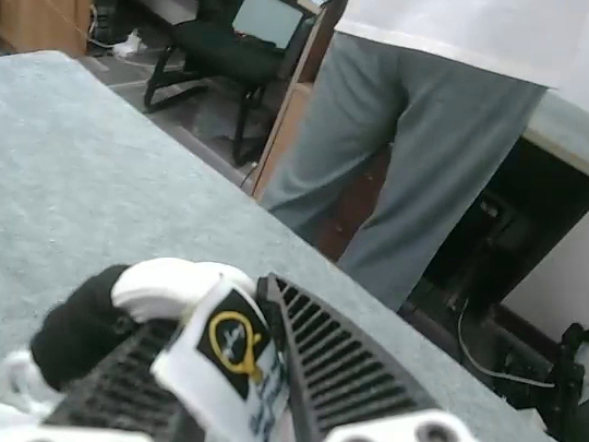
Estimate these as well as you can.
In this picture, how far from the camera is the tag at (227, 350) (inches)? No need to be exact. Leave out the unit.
4
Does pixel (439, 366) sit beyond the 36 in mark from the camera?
no
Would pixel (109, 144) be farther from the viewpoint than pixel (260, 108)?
no
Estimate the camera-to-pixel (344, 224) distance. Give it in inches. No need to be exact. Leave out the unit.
56
